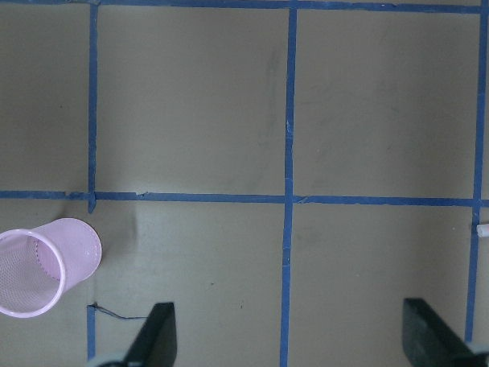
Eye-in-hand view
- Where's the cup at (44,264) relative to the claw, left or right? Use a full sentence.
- To grasp the cup at (44,264), the jaws have to slide left.
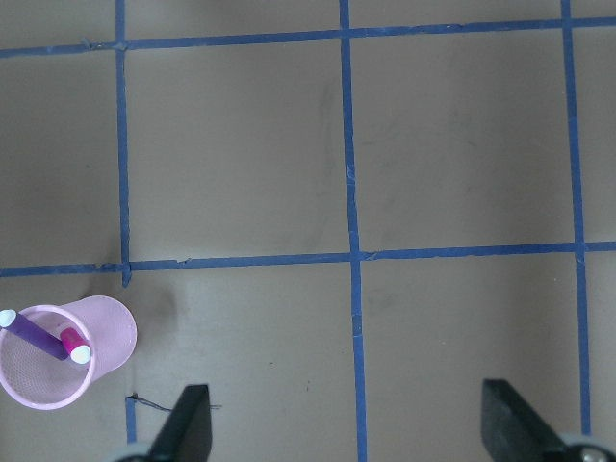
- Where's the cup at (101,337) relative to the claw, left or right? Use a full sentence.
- To grasp the cup at (101,337), the jaws have to slide left.
